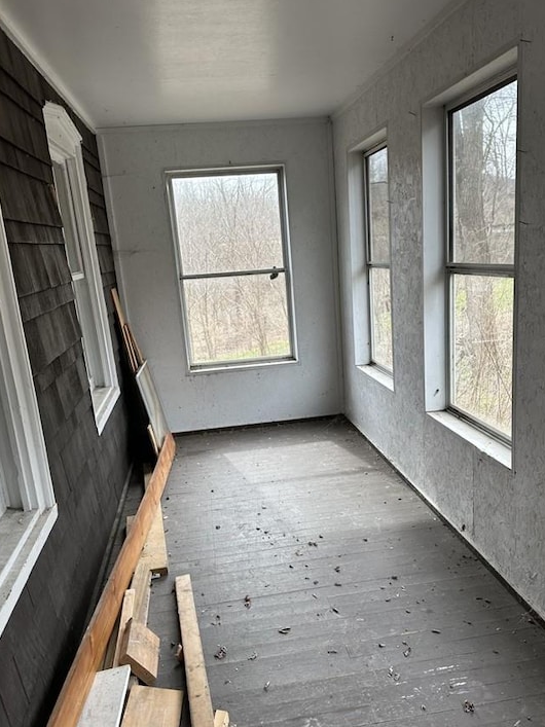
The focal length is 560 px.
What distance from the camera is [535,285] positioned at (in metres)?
2.18

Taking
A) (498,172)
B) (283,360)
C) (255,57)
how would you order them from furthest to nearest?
(283,360) > (255,57) > (498,172)

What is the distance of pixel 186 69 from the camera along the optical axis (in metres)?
3.36

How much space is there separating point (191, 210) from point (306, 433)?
7.31 feet

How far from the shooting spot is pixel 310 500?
3.70 meters

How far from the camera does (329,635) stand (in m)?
2.34

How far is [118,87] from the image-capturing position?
3.66 meters

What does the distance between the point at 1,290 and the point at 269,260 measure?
3382 mm

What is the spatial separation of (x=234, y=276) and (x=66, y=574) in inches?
133

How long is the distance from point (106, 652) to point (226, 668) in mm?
481

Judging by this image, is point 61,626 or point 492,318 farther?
point 492,318

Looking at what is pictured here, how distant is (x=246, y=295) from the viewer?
5.21 m

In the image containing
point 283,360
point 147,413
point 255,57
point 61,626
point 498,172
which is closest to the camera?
point 61,626

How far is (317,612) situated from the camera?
8.23ft

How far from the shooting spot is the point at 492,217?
2694mm

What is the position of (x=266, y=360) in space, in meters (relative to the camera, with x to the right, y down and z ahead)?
(-0.05, -0.03, 5.35)

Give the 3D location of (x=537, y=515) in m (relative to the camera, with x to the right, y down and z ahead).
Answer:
(1.08, 0.62, 2.26)

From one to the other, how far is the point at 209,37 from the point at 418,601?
2879 mm

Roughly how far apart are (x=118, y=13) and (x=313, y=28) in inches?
36.9

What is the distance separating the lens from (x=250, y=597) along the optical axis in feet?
8.71

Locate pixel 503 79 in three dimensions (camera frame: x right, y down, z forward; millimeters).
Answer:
(997, -1221, 2489)

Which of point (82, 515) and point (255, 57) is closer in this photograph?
point (82, 515)

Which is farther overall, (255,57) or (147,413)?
(147,413)
